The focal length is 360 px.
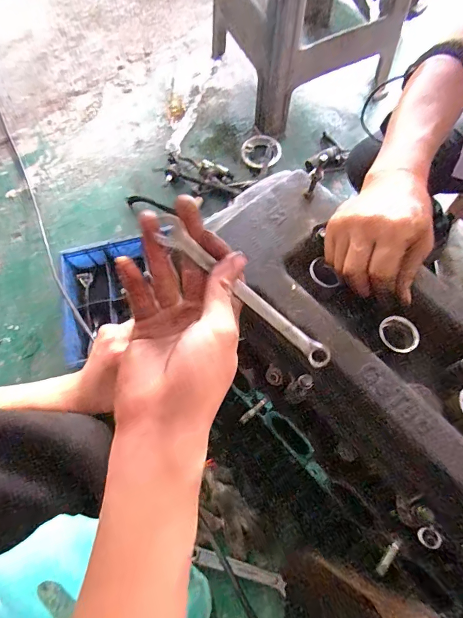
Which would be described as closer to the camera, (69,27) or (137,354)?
(137,354)

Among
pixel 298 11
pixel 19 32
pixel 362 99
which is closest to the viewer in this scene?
pixel 298 11

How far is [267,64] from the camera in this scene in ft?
3.460

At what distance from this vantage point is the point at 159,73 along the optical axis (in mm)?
1328

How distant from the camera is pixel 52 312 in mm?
1003

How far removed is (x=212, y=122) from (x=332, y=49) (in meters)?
0.419

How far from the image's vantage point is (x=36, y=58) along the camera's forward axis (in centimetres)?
131.8

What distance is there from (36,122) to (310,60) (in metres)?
0.908

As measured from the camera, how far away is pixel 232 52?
126.9 centimetres

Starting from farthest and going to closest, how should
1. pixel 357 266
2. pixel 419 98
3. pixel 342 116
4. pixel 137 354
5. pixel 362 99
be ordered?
pixel 362 99 → pixel 342 116 → pixel 419 98 → pixel 357 266 → pixel 137 354

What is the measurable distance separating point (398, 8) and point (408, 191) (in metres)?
1.019

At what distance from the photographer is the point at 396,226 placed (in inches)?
11.85

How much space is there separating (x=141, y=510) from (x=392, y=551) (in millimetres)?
260

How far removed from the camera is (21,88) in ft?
4.149

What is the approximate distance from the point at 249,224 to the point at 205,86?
1.143 m

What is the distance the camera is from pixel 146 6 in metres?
1.448

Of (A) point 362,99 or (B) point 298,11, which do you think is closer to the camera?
(B) point 298,11

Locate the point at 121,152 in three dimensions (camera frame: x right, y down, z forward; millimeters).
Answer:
(-358, -508, 1187)

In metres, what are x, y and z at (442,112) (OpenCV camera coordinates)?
(0.218, -0.204, 0.378)

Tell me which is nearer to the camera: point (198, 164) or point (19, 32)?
point (198, 164)

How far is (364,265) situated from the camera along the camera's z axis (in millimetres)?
318

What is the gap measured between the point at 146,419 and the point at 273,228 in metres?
0.232

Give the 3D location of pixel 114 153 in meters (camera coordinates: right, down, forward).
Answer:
(-0.379, -0.503, 1.183)
